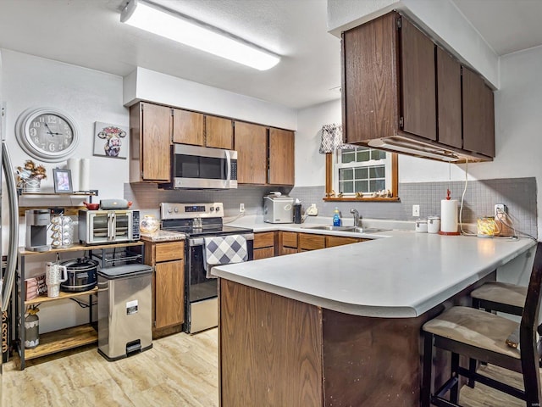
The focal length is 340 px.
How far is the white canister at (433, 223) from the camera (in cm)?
295.9
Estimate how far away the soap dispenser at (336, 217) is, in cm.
394.3
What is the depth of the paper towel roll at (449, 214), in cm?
282.4
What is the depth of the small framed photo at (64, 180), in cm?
277.3
